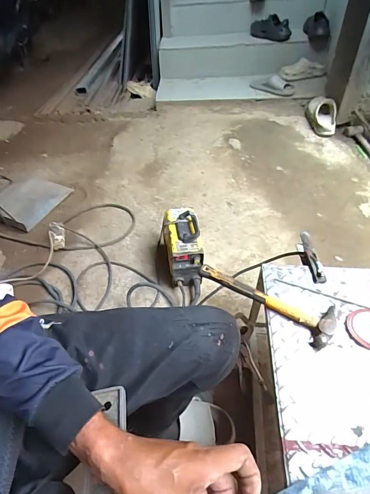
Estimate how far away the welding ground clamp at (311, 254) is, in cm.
84.5
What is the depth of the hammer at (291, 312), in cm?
74.3
